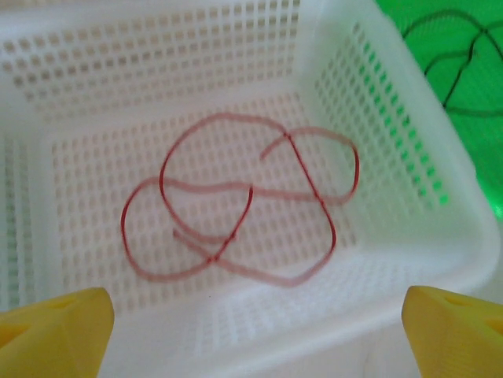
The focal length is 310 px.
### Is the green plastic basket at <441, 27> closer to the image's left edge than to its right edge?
no

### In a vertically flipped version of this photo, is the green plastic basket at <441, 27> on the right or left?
right

